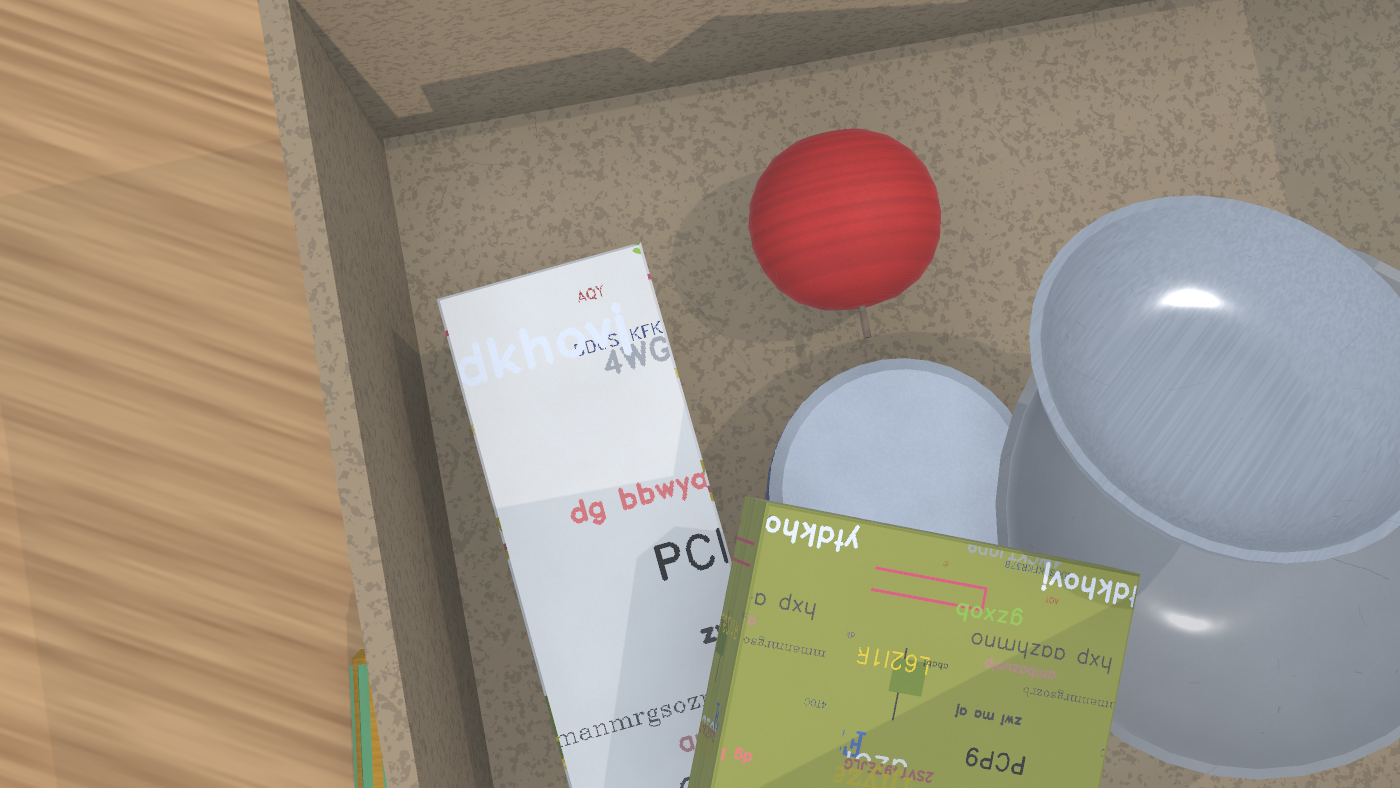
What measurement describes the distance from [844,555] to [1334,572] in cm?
17.8

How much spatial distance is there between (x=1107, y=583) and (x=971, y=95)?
0.681ft

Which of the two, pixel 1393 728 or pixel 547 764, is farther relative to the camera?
pixel 547 764

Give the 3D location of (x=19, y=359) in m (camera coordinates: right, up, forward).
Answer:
(-0.227, 0.012, 0.700)

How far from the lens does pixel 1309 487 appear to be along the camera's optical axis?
1.853 ft

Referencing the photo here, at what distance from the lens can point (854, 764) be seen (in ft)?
1.814

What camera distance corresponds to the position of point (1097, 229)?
0.574 meters

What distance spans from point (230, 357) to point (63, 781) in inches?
5.85

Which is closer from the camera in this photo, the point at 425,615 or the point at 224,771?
the point at 425,615

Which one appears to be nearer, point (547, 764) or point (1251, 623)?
point (1251, 623)

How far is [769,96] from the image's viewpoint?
27.86 inches

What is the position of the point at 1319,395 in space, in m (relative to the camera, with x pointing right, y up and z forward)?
(0.172, 0.000, 0.581)

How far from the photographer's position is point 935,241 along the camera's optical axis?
66.2cm

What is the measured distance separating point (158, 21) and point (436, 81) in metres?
0.124

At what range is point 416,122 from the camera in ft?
2.273

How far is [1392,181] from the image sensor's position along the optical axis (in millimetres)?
704

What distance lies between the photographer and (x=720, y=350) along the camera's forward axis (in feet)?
2.290
